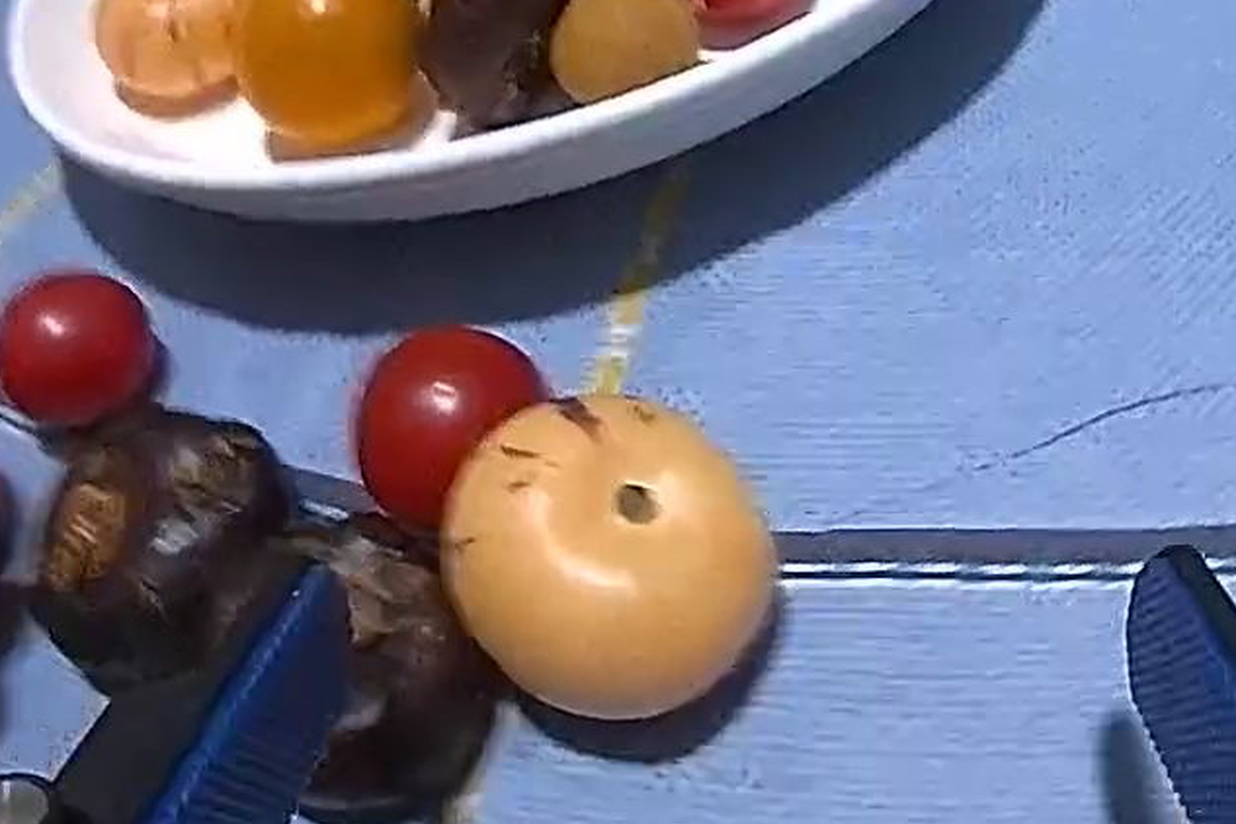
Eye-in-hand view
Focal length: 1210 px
Width-wise, the tan fruit at (612, 561) comes in at 38 mm.
The camera is separated from the tan fruit at (612, 561) by 136 mm.
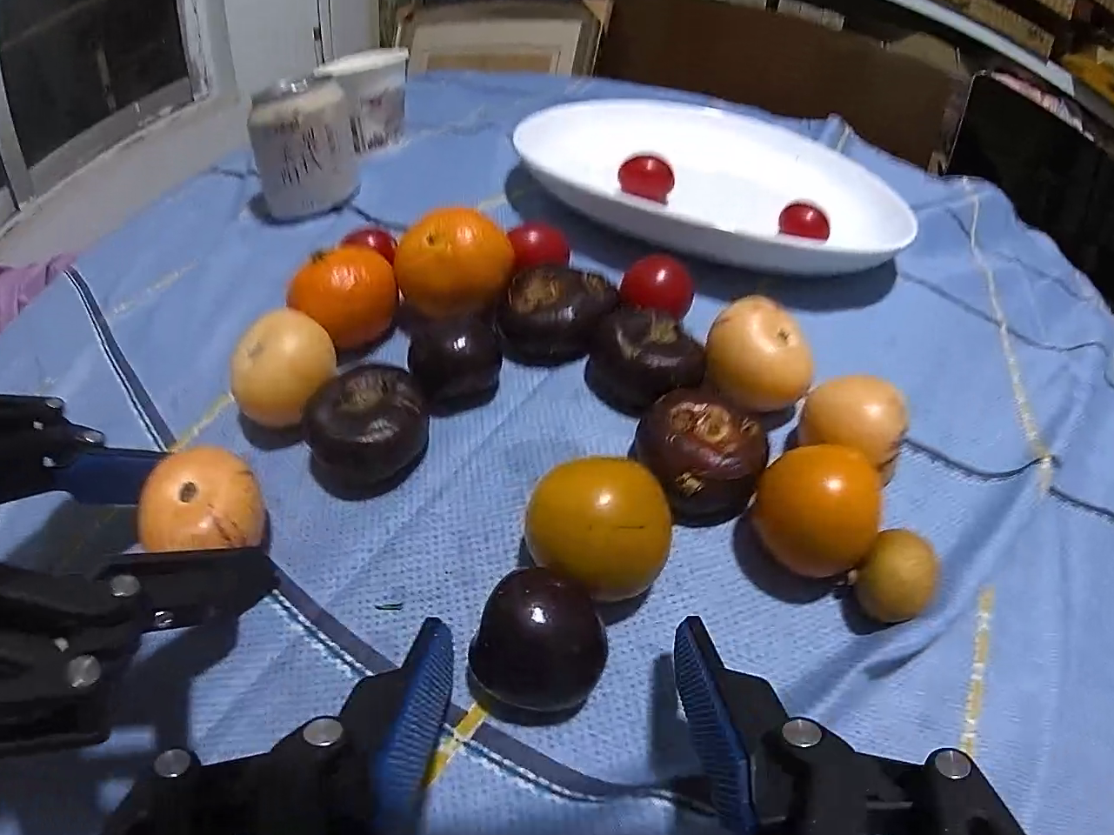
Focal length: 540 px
Width-wise, the small dark purple fruit at (539, 639) comes in at 28 mm.
The camera is separated from the small dark purple fruit at (539, 639) by 108 mm.
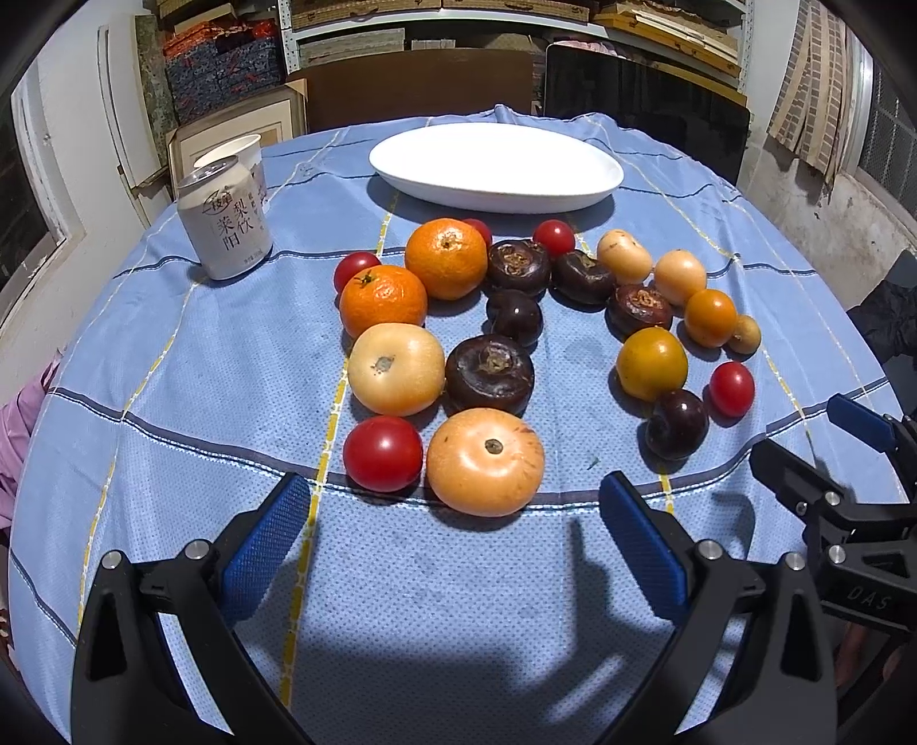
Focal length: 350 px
The camera is separated from the white oval dish at (496, 167) by 334 mm.
